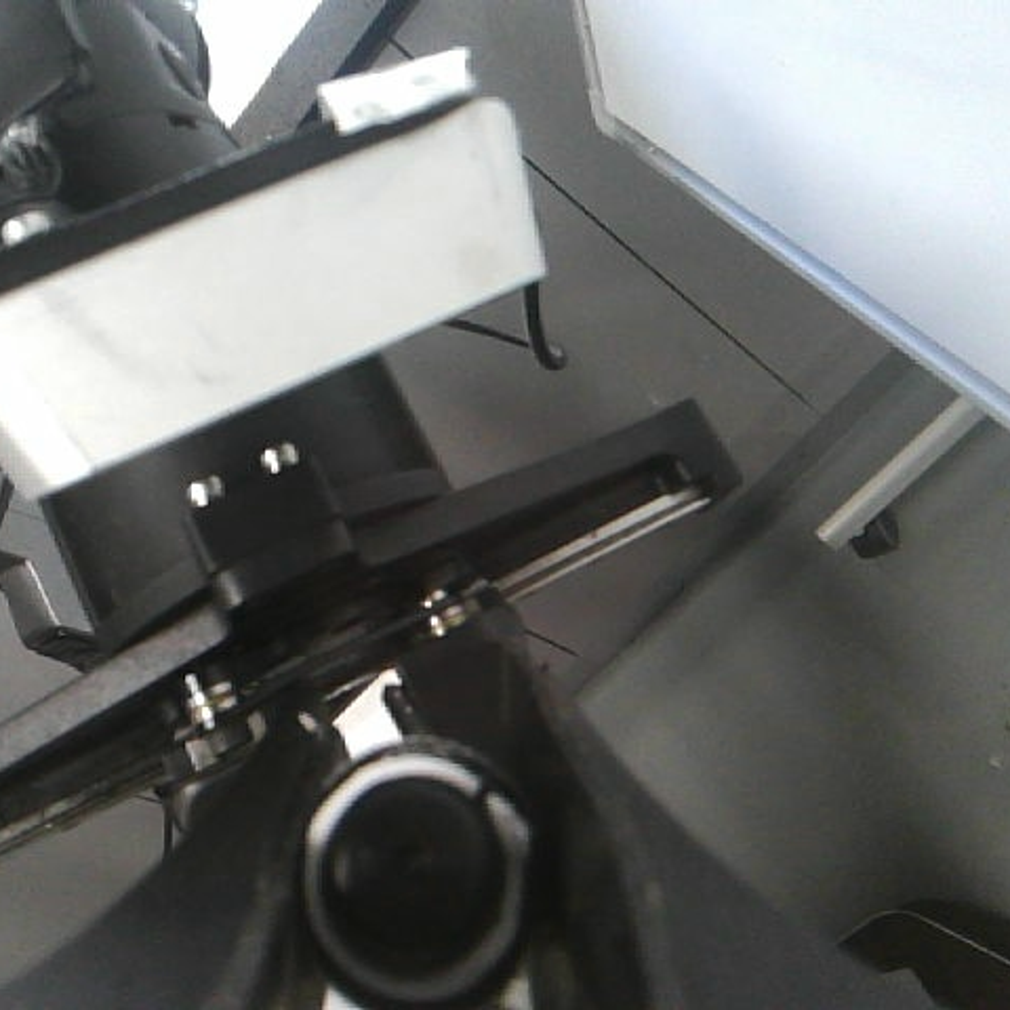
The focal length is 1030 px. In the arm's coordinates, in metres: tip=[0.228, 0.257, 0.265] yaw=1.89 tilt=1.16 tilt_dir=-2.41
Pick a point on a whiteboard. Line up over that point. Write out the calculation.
Whiteboard: at (893, 146)
Spot straight below the gripper: (434, 765)
Error right in the picture ≈ 0.040 m
Error up in the picture ≈ 0.315 m
Picture right, in the arm's axes = (cos(yaw), sin(yaw)) = (cos(1.89), sin(1.89)) = (-0.314, 0.949)
Picture up, in the arm's axes = (-sin(yaw), cos(yaw)) = (-0.949, -0.314)
Move = error right × picture right + error up × picture up = 0.040 × (-0.314, 0.949) + 0.315 × (-0.949, -0.314) = (-0.311, -0.061) m
Target = tip + move = (0.228, 0.257) + (-0.311, -0.061) = (-0.083, 0.196) m
Length of the move = √((-0.311)² + (-0.061)²) = 0.317 m
Lined up before the move (within 0.02 m)? 0.317 ≥ 0.02, so no
